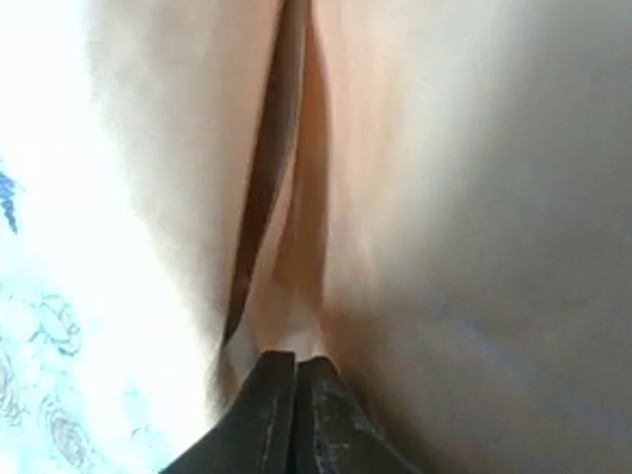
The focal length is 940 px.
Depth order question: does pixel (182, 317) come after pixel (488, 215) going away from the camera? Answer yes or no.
Yes.
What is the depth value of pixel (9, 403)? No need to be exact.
0.27m.
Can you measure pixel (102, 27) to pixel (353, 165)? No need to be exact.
0.04m.
